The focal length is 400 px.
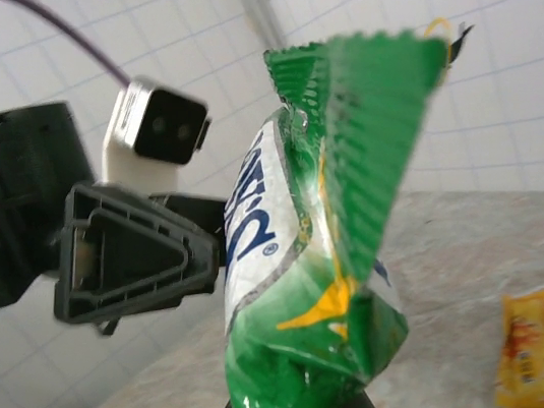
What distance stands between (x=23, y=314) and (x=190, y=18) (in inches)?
23.27

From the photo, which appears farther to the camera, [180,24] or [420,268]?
[180,24]

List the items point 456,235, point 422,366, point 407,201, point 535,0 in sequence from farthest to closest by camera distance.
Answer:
point 407,201 → point 456,235 → point 535,0 → point 422,366

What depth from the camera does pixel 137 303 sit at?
170mm

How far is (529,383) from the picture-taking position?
0.319 m

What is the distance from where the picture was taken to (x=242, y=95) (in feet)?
2.733

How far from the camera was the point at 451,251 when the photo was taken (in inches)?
21.80

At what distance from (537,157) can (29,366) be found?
33.54 inches

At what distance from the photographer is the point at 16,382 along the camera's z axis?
621 millimetres

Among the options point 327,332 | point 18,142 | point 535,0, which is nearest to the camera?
point 327,332

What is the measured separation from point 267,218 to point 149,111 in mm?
169

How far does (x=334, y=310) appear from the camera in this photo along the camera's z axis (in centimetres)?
6.3

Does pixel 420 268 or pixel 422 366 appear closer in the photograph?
pixel 422 366

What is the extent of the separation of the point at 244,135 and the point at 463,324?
1.840 ft

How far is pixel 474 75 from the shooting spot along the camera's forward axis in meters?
0.594

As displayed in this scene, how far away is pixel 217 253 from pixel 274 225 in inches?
3.35

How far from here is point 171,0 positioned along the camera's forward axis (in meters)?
0.750

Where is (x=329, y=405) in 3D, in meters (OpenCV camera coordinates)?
(0.009, 0.031, 0.061)

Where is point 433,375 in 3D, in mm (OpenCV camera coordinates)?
(165, 175, 391)

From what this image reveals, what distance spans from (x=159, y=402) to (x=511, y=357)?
462mm

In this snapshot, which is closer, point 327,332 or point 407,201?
point 327,332

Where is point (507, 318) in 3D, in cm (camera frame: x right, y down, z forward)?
(23.6, 11.5, 38.2)

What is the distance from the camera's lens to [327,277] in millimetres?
67
